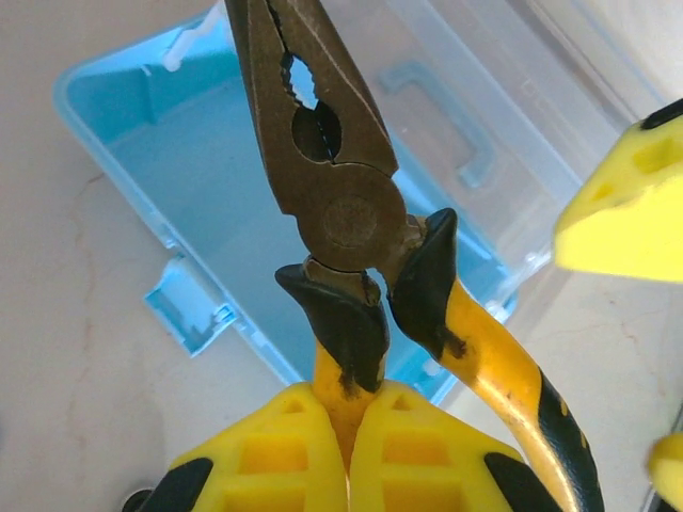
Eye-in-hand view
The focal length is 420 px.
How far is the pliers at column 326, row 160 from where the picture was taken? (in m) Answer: Around 0.075m
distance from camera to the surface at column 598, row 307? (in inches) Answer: Around 15.3in
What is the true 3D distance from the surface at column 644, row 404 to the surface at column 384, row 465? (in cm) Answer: Around 42.5cm
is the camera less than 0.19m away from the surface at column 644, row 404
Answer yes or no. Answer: No
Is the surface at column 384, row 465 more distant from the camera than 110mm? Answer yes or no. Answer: No
